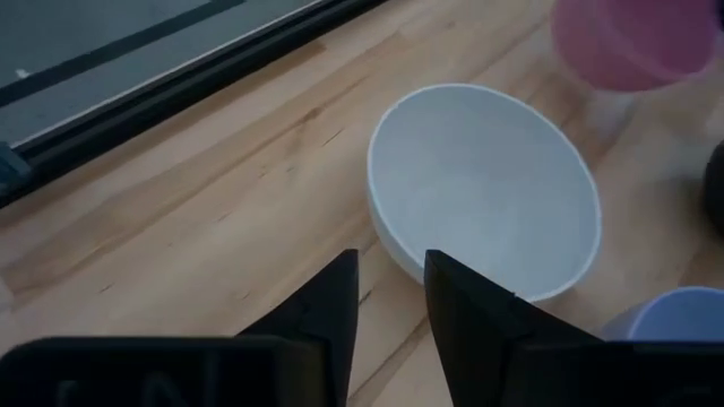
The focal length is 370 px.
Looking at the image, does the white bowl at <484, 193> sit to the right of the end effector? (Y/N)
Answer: Y
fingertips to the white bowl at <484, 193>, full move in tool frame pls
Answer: right by 8.1 centimetres, down by 3.1 centimetres, forward by 17.0 centimetres
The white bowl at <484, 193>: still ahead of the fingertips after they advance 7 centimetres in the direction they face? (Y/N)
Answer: Y
